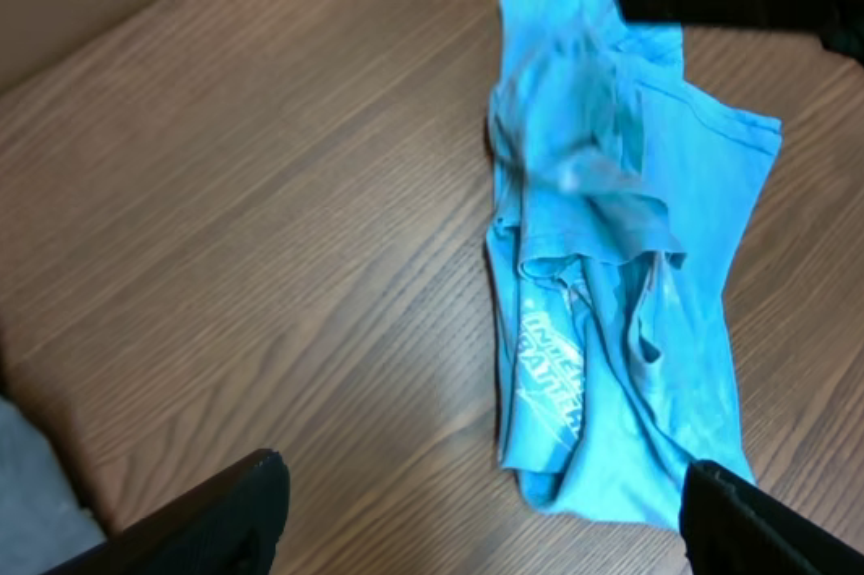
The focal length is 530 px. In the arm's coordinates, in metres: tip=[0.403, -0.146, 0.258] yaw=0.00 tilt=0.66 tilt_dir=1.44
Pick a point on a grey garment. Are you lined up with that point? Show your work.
Grey garment: pixel (29, 528)
Where the gripper would land, going straight down: (446, 422)
Error right in the picture: about -0.216 m
Error up in the picture: about -0.054 m
Picture right, in the arm's axes = (cos(yaw), sin(yaw)) = (cos(0.00), sin(0.00)) = (1.000, 0.000)
Picture up, in the arm's axes = (-sin(yaw), cos(yaw)) = (0.000, 1.000)
Move = error right * picture right + error up * picture up = -0.216 * (1.000, 0.000) + (-0.054) * (0.000, 1.000) = (-0.216, -0.054) m
New position = tip + move = (0.403, -0.146) + (-0.216, -0.054) = (0.187, -0.200) m
Length of the move = sqrt((-0.216)^2 + (-0.054)^2) = 0.223 m
Lined up (within 0.02 m)? 0.223 >= 0.02, so no
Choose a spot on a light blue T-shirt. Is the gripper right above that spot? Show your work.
Light blue T-shirt: pixel (633, 162)
Where the gripper would land, going straight down: (446, 422)
Error right in the picture: about 0.128 m
Error up in the picture: about 0.181 m
Picture right, in the arm's axes = (cos(yaw), sin(yaw)) = (cos(0.00), sin(0.00)) = (1.000, 0.000)
Picture up, in the arm's axes = (-sin(yaw), cos(yaw)) = (0.000, 1.000)
Move = error right * picture right + error up * picture up = 0.128 * (1.000, 0.000) + 0.181 * (0.000, 1.000) = (0.128, 0.181) m
New position = tip + move = (0.403, -0.146) + (0.128, 0.181) = (0.531, 0.035) m
Length of the move = sqrt(0.128^2 + 0.181^2) = 0.222 m
Lined up (within 0.02 m)? 0.222 >= 0.02, so no
